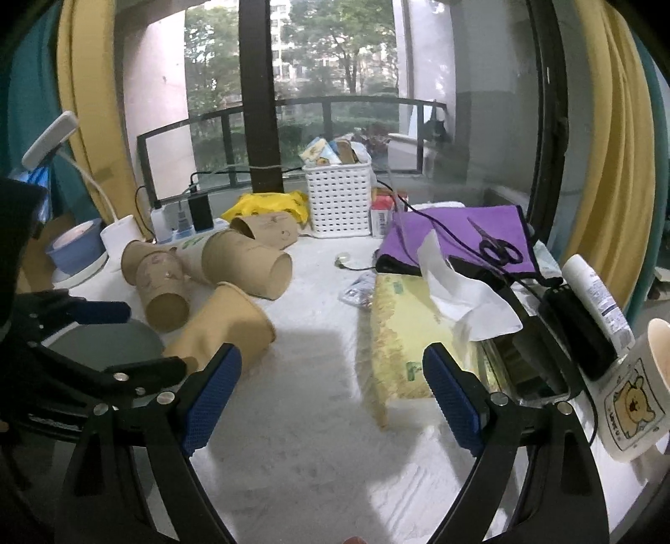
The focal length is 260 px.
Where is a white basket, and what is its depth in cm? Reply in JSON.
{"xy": [338, 189], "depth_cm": 36.4}
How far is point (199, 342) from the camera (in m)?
0.154
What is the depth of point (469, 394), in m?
0.070
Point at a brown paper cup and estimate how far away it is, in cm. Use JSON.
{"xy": [161, 286], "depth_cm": 22.9}
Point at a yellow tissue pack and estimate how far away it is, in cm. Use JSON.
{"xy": [259, 203], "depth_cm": 40.3}
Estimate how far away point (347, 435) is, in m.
0.156
